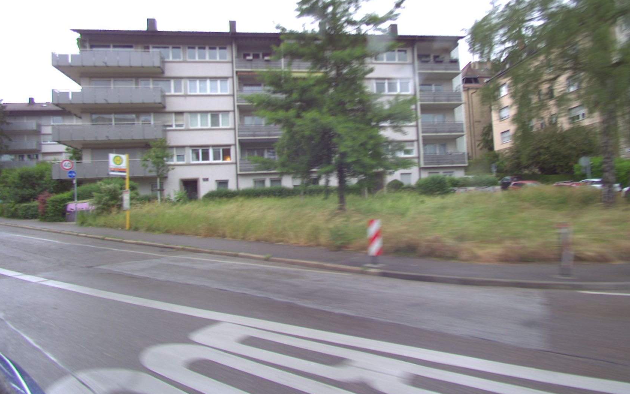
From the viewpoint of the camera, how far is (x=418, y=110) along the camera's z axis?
1383cm

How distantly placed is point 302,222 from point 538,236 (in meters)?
6.15

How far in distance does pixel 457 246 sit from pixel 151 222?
12586 mm

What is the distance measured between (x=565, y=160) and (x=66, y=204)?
43.6 m

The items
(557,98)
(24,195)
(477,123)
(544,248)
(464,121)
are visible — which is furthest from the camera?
(477,123)

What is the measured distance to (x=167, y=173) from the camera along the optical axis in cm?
3072

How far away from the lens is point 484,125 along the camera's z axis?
65882 mm

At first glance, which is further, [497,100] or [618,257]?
[497,100]

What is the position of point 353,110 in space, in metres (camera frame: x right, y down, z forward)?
(1.50, -3.27, 14.48)

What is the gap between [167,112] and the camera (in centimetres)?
3102

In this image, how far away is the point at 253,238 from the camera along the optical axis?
10.6 meters

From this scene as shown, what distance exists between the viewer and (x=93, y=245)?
9.81 m

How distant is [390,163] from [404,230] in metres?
4.99

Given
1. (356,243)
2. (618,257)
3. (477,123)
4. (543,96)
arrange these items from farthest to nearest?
(477,123) > (543,96) > (356,243) > (618,257)

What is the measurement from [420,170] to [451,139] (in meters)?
5.07

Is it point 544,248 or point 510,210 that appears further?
point 510,210

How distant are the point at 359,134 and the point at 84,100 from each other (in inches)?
1050

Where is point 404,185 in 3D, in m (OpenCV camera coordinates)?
(7.64, -0.93, 31.85)

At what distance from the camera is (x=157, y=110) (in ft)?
101

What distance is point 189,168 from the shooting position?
31.0 meters

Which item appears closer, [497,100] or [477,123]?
[497,100]

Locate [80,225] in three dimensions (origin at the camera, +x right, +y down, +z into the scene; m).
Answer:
(-10.01, 1.19, 16.05)

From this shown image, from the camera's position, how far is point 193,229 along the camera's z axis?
13.1m
